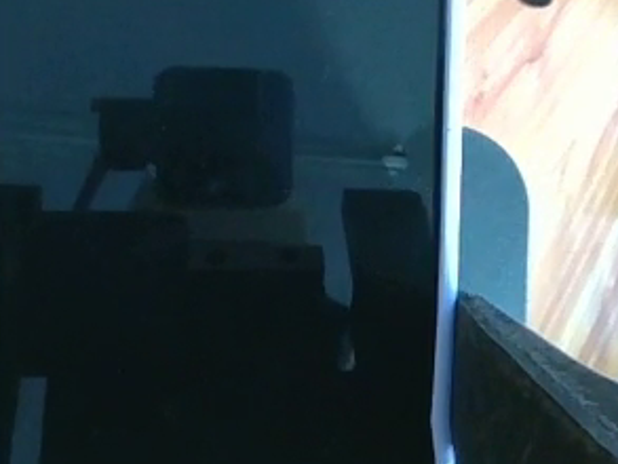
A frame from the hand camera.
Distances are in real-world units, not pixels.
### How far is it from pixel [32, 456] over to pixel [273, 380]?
3.9 centimeters.

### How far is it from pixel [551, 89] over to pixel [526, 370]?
31.9 centimeters.

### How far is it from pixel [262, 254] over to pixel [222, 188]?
1.2 centimeters.

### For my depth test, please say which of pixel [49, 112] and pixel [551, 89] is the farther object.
Pixel [551, 89].

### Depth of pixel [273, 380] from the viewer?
14.1 centimeters.

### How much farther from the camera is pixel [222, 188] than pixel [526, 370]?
2.5 centimeters.

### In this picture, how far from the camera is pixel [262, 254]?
14.0 centimeters.

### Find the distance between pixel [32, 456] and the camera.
13.7 centimeters.

